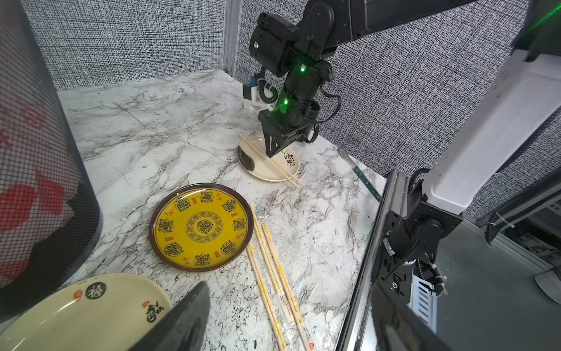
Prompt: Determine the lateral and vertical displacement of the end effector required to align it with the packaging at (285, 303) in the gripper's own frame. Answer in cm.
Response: The gripper should go 0.2 centimetres left and 18.5 centimetres down.

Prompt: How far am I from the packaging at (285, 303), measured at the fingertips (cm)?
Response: About 21.6 centimetres from the packaging at (285, 303).

